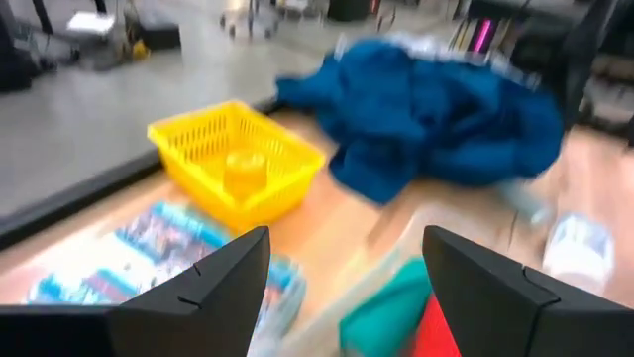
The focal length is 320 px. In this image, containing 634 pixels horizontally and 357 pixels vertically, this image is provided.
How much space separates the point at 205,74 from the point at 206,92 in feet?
0.93

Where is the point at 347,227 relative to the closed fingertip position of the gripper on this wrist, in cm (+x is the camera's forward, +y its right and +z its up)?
(22.5, 1.9, -2.8)

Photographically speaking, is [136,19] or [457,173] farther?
[136,19]

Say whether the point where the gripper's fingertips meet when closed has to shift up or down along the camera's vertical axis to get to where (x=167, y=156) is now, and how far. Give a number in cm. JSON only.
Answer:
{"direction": "up", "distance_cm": 4.4}

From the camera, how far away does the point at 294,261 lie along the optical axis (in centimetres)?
29.4

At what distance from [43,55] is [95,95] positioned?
0.50 meters

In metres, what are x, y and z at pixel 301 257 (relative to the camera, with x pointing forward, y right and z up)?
(0.297, -0.017, -0.069)

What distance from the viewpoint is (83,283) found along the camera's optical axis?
0.20 metres

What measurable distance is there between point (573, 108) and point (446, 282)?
31.6cm

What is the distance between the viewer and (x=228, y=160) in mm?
289

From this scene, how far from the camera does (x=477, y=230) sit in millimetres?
357

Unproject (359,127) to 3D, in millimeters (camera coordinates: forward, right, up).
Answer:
(404, 50, 69)

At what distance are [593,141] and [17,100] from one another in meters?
2.56

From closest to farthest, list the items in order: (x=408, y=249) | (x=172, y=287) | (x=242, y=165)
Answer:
(x=172, y=287)
(x=242, y=165)
(x=408, y=249)

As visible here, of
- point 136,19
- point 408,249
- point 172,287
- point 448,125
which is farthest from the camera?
point 136,19

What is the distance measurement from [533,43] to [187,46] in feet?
9.51

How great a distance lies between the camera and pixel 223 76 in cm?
236.5

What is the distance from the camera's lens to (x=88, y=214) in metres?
0.30

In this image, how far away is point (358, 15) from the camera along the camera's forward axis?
385.3 cm

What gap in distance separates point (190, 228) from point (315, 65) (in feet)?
8.88

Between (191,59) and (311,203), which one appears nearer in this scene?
(311,203)

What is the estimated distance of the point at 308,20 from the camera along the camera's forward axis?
12.447 feet

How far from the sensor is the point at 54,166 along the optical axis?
147.3 cm

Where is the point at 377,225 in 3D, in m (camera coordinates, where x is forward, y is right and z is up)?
(0.343, 0.062, -0.046)

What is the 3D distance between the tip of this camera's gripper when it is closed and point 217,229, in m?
0.17

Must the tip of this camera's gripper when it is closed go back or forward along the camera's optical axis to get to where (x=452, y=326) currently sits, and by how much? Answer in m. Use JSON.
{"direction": "back", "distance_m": 0.021}

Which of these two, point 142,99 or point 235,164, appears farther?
point 142,99
